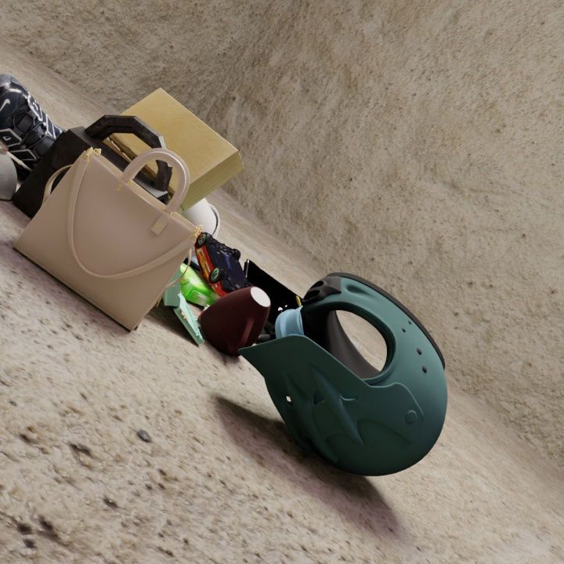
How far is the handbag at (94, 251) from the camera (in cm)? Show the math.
Edge pixels: (171, 150), (72, 289)
Real size ≈ 20.4 cm
Size in pixels = √((171 − 72)² + (289 − 150)²) = 171 px
Focal length ≈ 720 px
Depth = focal length × real size ÷ size in pixels = 720 × 20.4 ÷ 171 = 85.9 cm
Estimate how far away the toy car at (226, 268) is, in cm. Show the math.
Edge pixels: (203, 232), (225, 294)
Real size ≈ 11.5 cm
Size in pixels = √((225 − 203)² + (294 − 232)²) = 66 px
Depth = focal length × real size ÷ size in pixels = 720 × 11.5 ÷ 66 = 125.5 cm
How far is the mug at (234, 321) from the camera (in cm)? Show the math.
Edge pixels: (207, 342), (267, 295)
Real size ≈ 11.0 cm
Size in pixels = √((267 − 207)² + (342 − 295)²) = 76 px
Depth = focal length × real size ÷ size in pixels = 720 × 11.0 ÷ 76 = 104.2 cm
